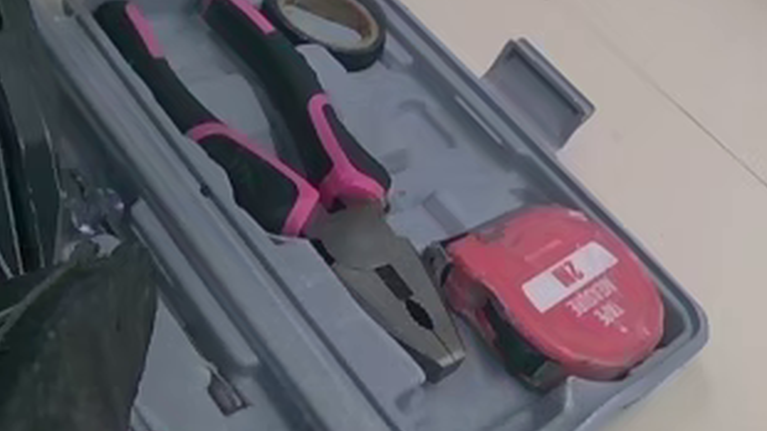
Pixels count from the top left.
required jaw opening for the tape measure located at 550,286 ... 56 mm.
the tape measure located at 550,286 distance from viewpoint ... 273 mm.
